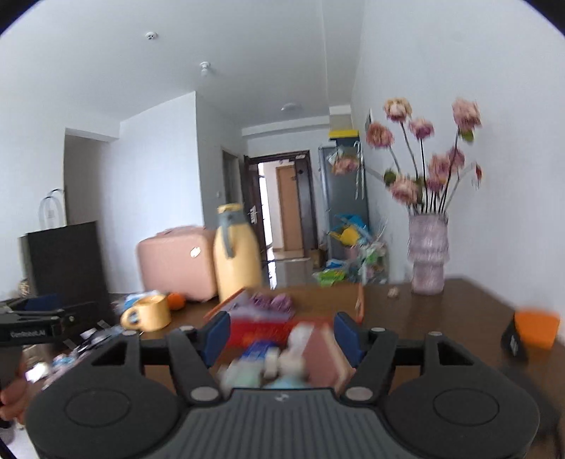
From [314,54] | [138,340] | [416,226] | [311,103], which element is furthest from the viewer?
[311,103]

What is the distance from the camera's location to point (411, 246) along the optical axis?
0.720 metres

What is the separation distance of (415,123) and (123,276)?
3.948m

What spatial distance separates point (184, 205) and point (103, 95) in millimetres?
1810

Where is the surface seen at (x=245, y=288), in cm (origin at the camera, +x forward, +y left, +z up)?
(73.7, 10.7, -9.4)

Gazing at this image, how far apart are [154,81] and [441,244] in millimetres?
3134

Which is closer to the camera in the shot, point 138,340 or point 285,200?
point 138,340

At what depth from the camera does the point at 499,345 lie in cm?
35.4

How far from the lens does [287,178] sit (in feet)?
16.626

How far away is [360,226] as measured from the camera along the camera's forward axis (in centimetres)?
270.6

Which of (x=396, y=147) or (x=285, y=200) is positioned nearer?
(x=396, y=147)

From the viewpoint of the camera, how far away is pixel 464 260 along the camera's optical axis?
0.801m

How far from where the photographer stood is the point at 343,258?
3268 mm

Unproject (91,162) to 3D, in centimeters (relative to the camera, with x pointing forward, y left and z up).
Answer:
(310.8, 300.8, 145.3)

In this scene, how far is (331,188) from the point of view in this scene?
3186 mm

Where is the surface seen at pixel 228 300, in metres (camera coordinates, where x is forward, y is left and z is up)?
(0.639, 0.138, -0.115)

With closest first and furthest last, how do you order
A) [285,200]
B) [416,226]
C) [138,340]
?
[138,340], [416,226], [285,200]

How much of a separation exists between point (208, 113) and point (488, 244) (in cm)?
354.7

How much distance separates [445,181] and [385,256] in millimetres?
1772

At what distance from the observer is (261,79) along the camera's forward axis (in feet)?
8.698

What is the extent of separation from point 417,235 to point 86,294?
3.176ft

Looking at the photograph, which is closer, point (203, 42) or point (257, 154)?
point (203, 42)

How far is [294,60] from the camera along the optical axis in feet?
7.414
